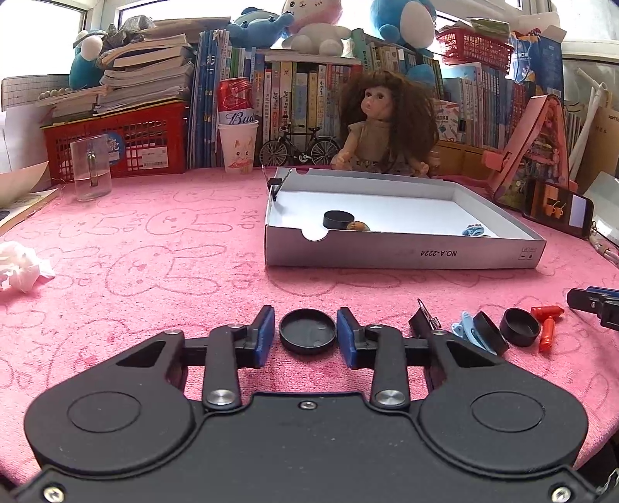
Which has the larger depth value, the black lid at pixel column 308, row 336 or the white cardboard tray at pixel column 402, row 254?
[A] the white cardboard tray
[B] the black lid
[A]
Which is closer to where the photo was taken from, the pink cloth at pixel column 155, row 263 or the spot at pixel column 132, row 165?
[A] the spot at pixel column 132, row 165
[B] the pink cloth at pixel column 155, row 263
[B]
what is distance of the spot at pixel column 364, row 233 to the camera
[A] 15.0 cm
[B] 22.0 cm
[B]
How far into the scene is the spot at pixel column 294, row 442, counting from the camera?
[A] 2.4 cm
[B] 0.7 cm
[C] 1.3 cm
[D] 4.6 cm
[D]
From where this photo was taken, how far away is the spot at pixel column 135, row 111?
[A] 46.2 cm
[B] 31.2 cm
[A]
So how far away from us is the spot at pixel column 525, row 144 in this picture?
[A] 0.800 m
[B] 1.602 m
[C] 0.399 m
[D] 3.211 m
[C]
